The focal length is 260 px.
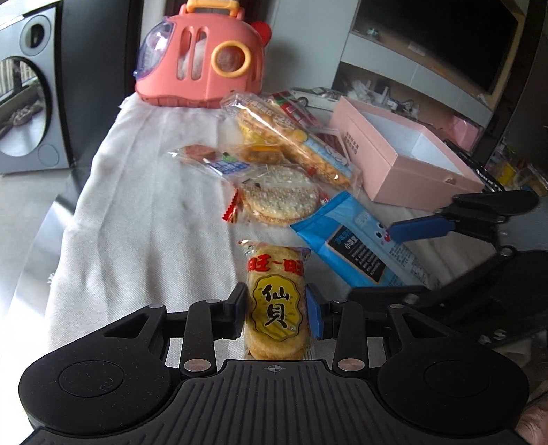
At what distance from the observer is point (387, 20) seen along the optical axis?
121.2 cm

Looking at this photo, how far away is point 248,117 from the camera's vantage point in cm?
28.7

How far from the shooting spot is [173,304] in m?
0.157

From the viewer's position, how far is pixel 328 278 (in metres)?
0.202

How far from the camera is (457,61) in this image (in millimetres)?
1423

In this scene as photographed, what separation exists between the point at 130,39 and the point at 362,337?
1136 mm

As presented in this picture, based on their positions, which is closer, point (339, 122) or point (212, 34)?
point (212, 34)

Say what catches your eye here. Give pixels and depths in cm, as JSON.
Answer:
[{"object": "pink box", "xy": [388, 164], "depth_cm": 26.8}, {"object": "yellow rice cracker pack", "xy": [275, 305], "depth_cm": 13.6}]

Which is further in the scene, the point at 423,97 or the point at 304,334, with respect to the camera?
the point at 423,97

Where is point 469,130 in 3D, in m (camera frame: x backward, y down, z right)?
(-1.818, -0.871, 1.821)

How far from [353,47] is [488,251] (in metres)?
1.464

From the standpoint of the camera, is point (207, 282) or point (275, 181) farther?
point (275, 181)

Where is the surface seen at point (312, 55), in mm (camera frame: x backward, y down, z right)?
(-1277, -964, 221)

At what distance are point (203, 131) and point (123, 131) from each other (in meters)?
0.111

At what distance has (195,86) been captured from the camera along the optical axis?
343mm

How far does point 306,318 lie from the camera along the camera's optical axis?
133 mm

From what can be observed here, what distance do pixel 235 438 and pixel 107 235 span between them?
0.641 feet

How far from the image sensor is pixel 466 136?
73.37 inches
